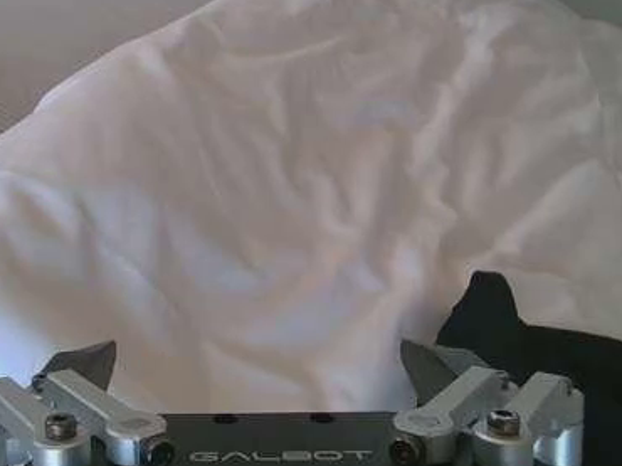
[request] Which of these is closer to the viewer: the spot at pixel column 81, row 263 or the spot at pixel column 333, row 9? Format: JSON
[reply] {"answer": "spot at pixel column 81, row 263"}
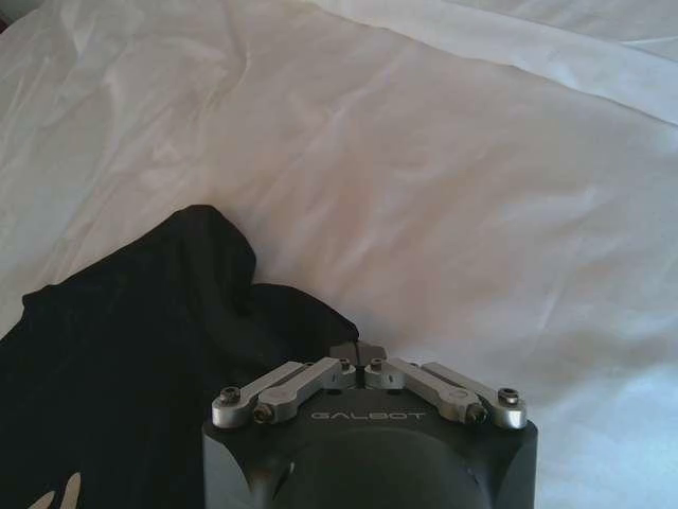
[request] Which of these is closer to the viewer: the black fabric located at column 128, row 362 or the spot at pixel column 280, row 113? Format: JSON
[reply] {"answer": "black fabric located at column 128, row 362"}
